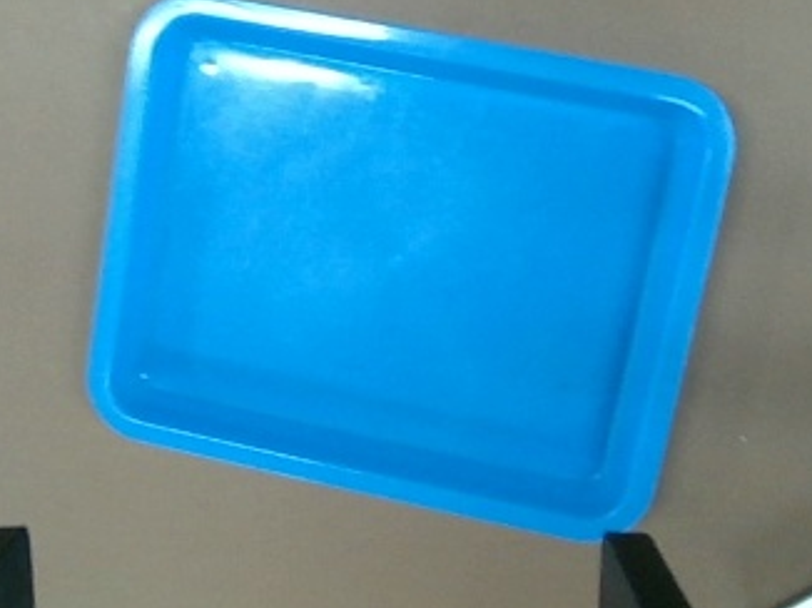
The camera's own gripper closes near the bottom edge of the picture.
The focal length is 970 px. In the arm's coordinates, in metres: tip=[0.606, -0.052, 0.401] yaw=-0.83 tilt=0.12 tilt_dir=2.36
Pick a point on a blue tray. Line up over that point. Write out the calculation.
Blue tray: pixel (404, 257)
Going straight down, the gripper lands at: (441, 261)
Offset right in the picture ≈ -0.021 m
Offset up in the picture ≈ 0.002 m
Picture right, in the arm's axes = (cos(yaw), sin(yaw)) = (cos(-0.83), sin(-0.83)) = (0.675, -0.738)
Picture up, in the arm's axes = (-sin(yaw), cos(yaw)) = (0.738, 0.675)
Move = offset right · picture right + offset up · picture up = -0.021 · (0.675, -0.738) + 0.002 · (0.738, 0.675) = (-0.013, 0.017) m
Target = tip + move = (0.606, -0.052) + (-0.013, 0.017) = (0.593, -0.035) m
Length of the move = √((-0.013)² + 0.017²) = 0.021 m
Lined up before moving (within 0.02 m)? 0.021 ≥ 0.02, so no
